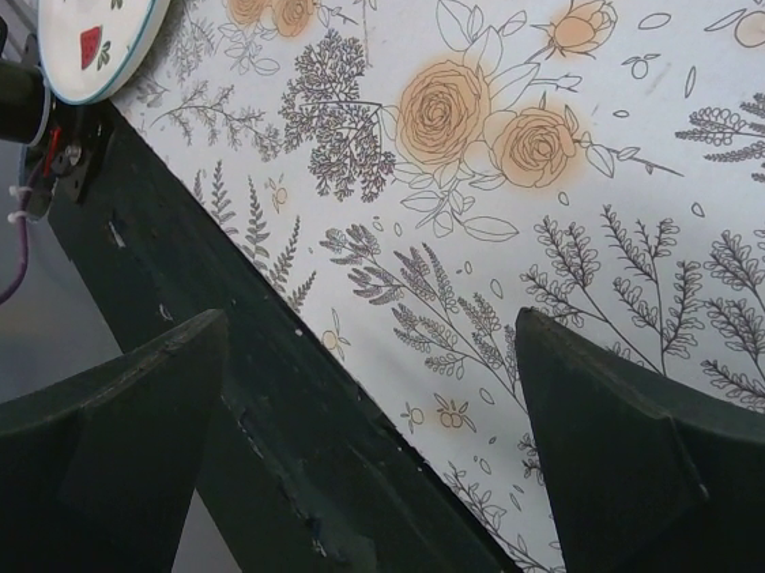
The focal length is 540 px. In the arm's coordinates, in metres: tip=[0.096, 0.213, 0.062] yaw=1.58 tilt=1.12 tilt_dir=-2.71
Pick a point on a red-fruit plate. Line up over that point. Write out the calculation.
Red-fruit plate: pixel (104, 2)
Spot straight below the gripper: (466, 317)
Gap right in the picture ≈ -0.280 m
Gap up in the picture ≈ 0.215 m
Picture right, in the arm's axes = (cos(yaw), sin(yaw)) = (cos(1.58), sin(1.58)) = (-0.009, 1.000)
Picture up, in the arm's axes = (-sin(yaw), cos(yaw)) = (-1.000, -0.009)
Move = gap right × picture right + gap up × picture up = -0.280 × (-0.009, 1.000) + 0.215 × (-1.000, -0.009) = (-0.212, -0.282) m
Target = tip + move = (0.096, 0.213) + (-0.212, -0.282) = (-0.116, -0.069) m
Distance to move = √((-0.212)² + (-0.282)²) = 0.353 m
Lined up to begin with (within 0.02 m)? 0.353 ≥ 0.02, so no
